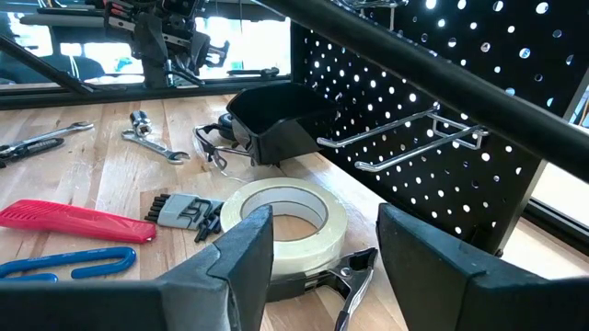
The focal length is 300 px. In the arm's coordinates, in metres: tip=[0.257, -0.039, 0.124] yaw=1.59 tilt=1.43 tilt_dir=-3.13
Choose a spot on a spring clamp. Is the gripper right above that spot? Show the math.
Spring clamp: pixel (350, 268)
Where the gripper would land: below the picture
Gap right in the picture: about 0.038 m
Gap up in the picture: about 0.096 m
Picture right, in the arm's axes = (cos(yaw), sin(yaw)) = (cos(1.59), sin(1.59)) = (-0.019, 1.000)
Picture up, in the arm's axes = (-sin(yaw), cos(yaw)) = (-1.000, -0.019)
Move = gap right * picture right + gap up * picture up = 0.038 * (-0.019, 1.000) + 0.096 * (-1.000, -0.019) = (-0.097, 0.036) m
New position = tip + move = (0.257, -0.039) + (-0.097, 0.036) = (0.160, -0.003) m
Distance to move = sqrt((-0.097)^2 + 0.036^2) = 0.103 m
Lined up (within 0.02 m)? 0.103 >= 0.02, so no
